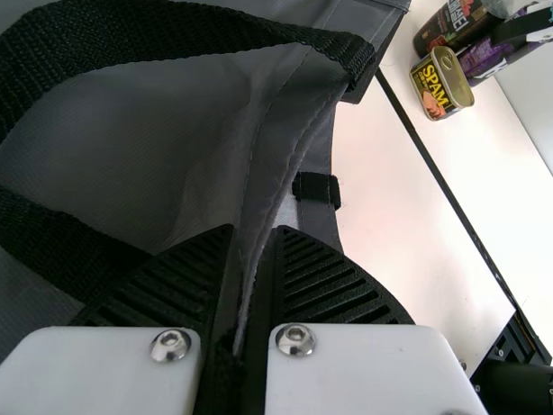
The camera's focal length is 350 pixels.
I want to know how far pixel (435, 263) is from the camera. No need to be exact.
43cm
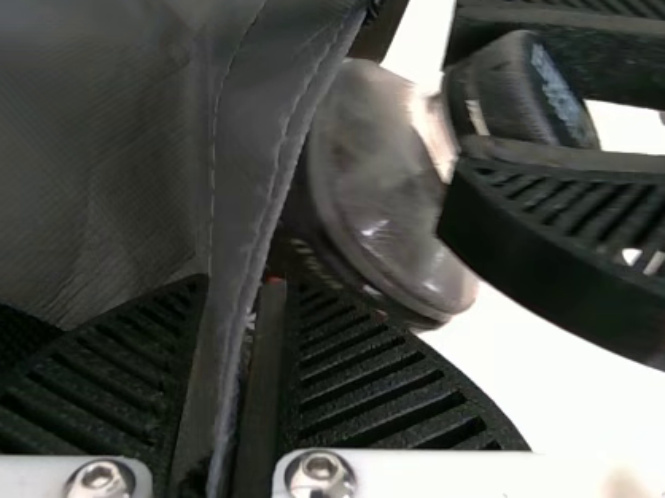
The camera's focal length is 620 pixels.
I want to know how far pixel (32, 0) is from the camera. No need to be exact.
21cm
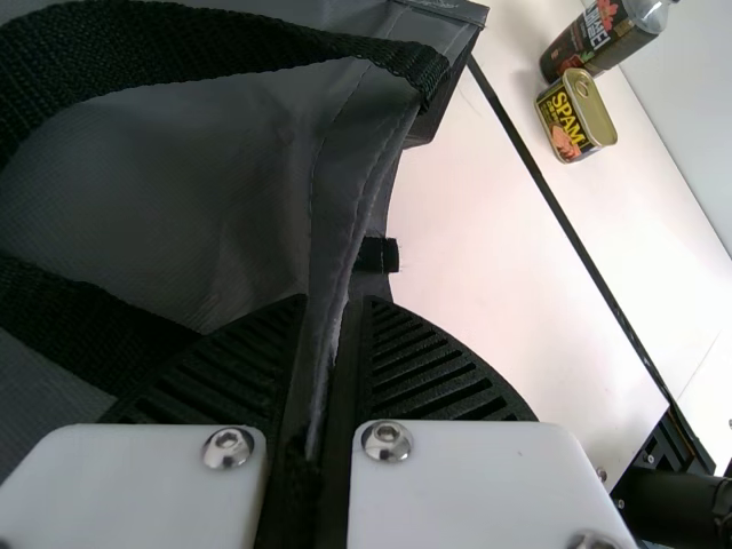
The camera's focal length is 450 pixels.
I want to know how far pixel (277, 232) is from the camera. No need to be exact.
24cm
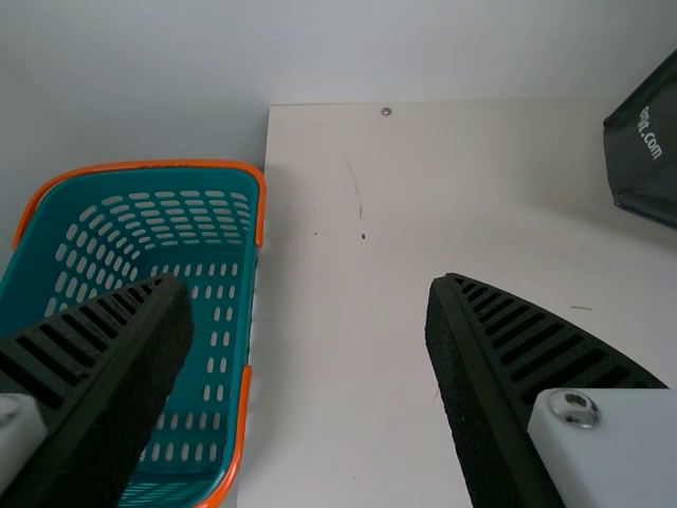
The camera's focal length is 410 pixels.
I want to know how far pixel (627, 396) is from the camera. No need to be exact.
7cm
